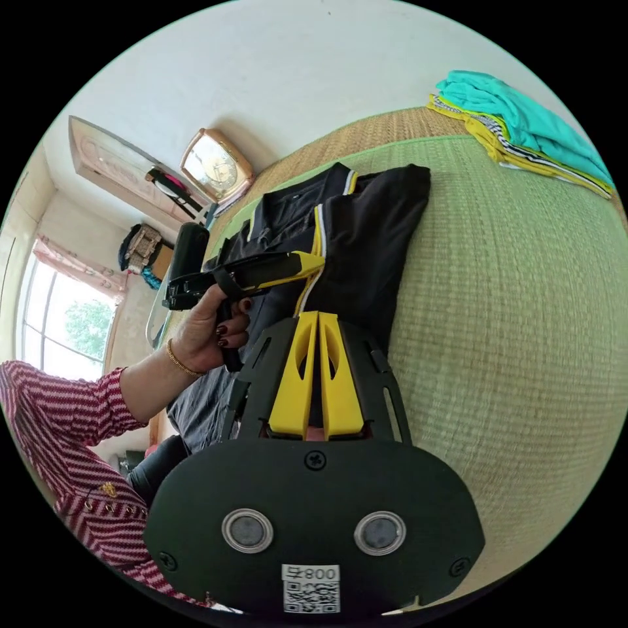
- From the viewpoint of this shot, is the point at x=261, y=212 under 600 millimeters away? Answer yes or no.
- yes
- If you measured straight from the point at x=212, y=426 to the point at x=365, y=208 with a ruler, what would you get?
- 390 millimeters
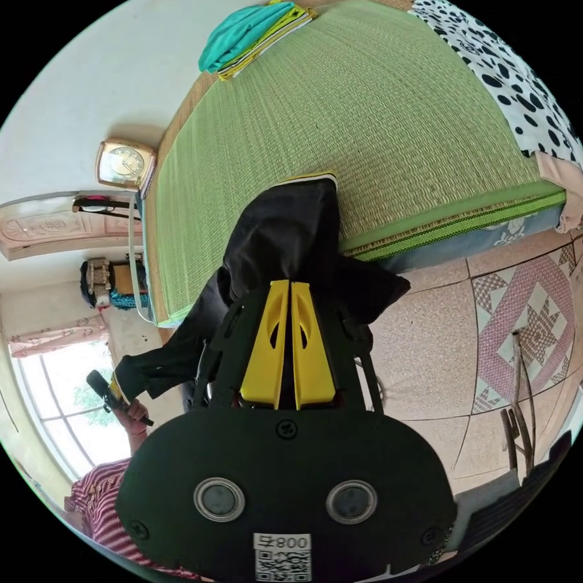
- From the viewpoint of this shot, is the point at x=317, y=138 under 380 millimeters away? Answer yes or no.
- yes
- If you measured straight from the point at x=365, y=419 to the point at x=183, y=164 with a ruler, what would you get?
- 704 millimeters
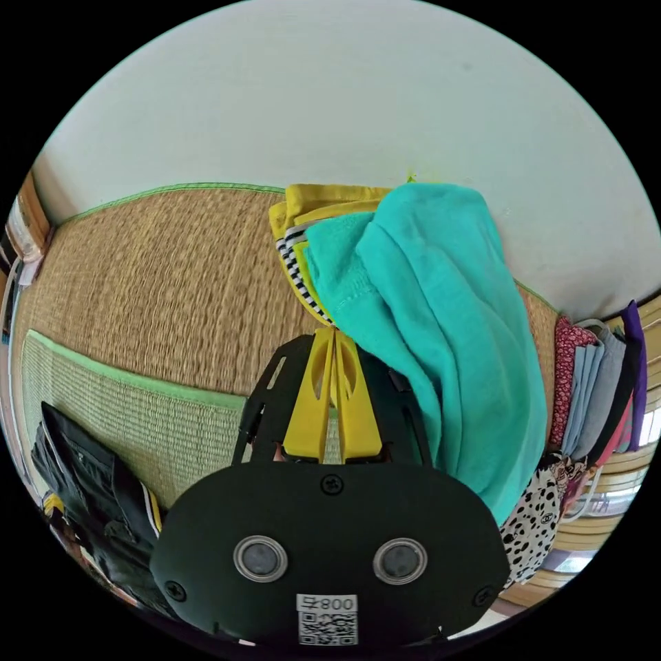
- From the viewpoint of this shot, is the point at x=186, y=223 under 100 millimeters away? Answer yes or no.
- no
- If you measured straight from the point at x=186, y=223 to the point at x=300, y=395 with a ruler, what would you get?
- 239 millimeters
